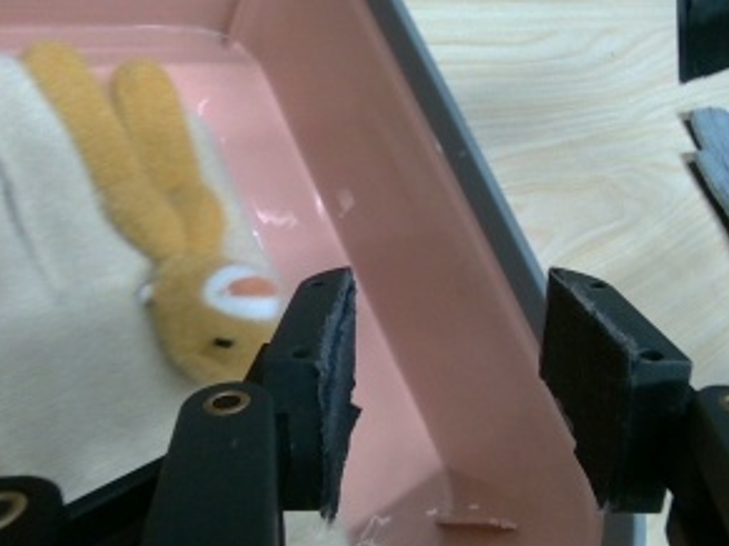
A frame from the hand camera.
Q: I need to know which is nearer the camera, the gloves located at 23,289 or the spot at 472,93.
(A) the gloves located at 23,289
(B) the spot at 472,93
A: A
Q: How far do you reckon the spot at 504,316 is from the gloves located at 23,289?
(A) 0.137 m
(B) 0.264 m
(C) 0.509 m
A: A
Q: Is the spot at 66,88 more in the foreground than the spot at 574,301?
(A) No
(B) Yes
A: A
